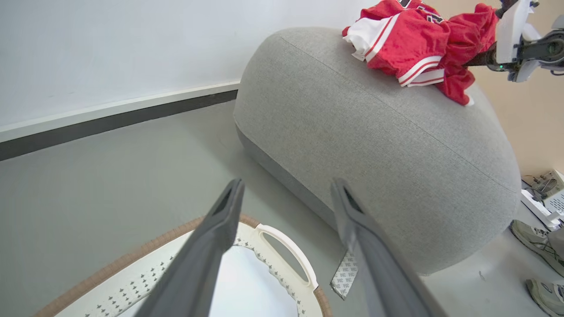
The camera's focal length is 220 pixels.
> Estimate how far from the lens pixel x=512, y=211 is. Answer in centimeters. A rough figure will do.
31 cm
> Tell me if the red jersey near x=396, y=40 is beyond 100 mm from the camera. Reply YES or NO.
YES
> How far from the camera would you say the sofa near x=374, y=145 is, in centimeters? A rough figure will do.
35 cm
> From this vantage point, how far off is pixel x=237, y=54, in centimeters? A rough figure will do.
67 cm
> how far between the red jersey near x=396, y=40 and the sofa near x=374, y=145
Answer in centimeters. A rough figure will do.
16 cm
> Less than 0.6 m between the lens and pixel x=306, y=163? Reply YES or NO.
YES
